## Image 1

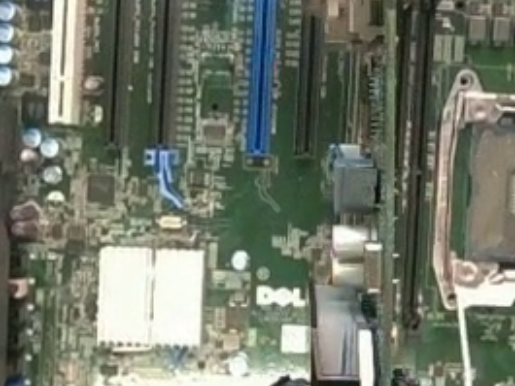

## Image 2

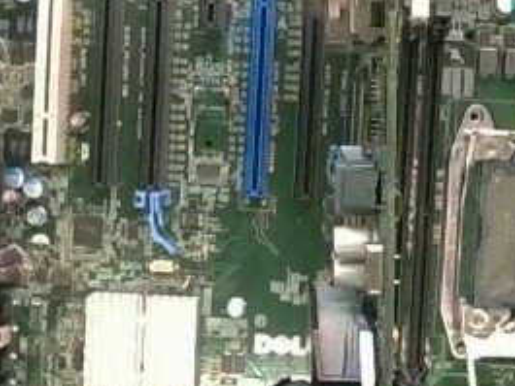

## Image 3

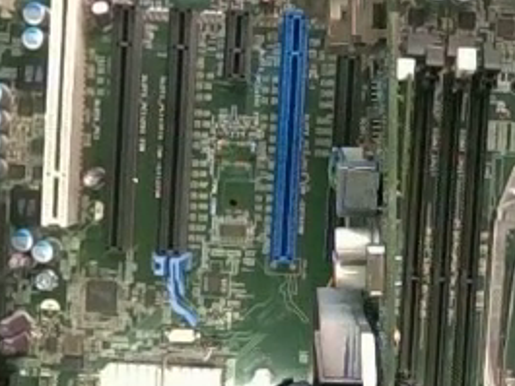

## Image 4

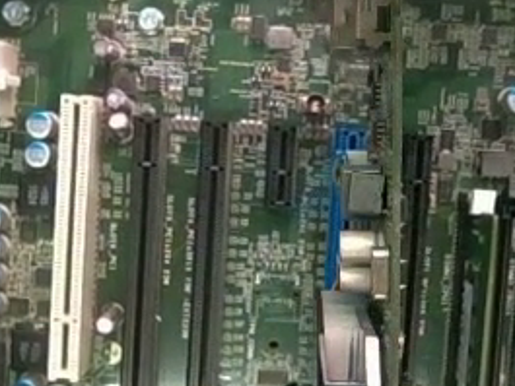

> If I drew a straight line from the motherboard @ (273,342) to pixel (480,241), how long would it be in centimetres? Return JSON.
{"estimate_cm": 7.2}
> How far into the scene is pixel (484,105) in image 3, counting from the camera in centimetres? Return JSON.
{"estimate_cm": 27.3}
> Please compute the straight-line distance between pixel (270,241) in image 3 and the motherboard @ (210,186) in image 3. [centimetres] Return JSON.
{"estimate_cm": 3.0}
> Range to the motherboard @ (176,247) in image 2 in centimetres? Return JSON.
{"estimate_cm": 31.2}
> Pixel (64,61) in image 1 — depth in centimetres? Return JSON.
{"estimate_cm": 32.0}
